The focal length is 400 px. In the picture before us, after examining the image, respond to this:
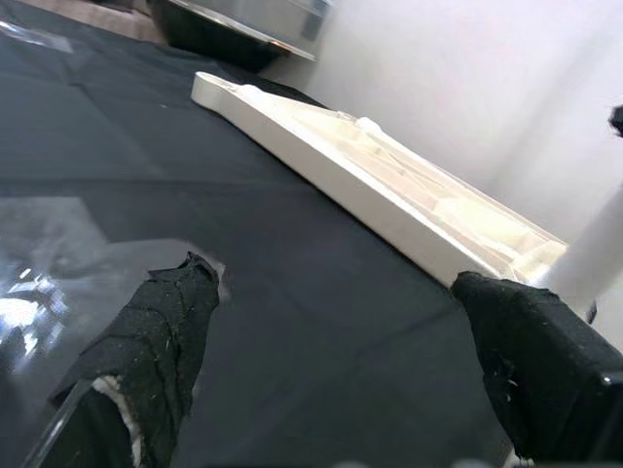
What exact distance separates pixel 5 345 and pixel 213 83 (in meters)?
0.387

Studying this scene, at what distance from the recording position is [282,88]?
865 mm

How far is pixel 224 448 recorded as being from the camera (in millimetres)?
124

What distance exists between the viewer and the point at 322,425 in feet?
0.487

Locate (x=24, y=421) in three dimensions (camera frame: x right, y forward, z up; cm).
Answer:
(-8.0, 10.8, -5.1)

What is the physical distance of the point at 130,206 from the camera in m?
0.227

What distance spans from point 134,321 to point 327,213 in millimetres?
279

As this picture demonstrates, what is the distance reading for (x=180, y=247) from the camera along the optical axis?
211 mm

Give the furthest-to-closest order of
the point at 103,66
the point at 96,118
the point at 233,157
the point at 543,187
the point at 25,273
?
1. the point at 543,187
2. the point at 103,66
3. the point at 233,157
4. the point at 96,118
5. the point at 25,273

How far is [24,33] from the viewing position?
427mm

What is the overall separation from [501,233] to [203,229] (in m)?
0.346

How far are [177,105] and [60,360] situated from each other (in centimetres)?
36.1

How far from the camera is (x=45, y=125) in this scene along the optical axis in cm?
26.9

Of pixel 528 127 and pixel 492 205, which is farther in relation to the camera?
pixel 528 127

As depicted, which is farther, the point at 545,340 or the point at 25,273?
the point at 25,273

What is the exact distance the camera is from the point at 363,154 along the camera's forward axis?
541mm

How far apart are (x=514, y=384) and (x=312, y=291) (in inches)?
6.26

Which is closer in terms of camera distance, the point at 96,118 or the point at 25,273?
the point at 25,273

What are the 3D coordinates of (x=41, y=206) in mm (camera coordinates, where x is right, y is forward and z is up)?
(-134, 192, 13)

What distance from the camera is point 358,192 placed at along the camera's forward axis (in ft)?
1.135

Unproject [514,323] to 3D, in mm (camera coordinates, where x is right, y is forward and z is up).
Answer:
(39, 78, -18)

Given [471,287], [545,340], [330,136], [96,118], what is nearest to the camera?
[545,340]

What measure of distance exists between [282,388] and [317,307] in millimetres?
65
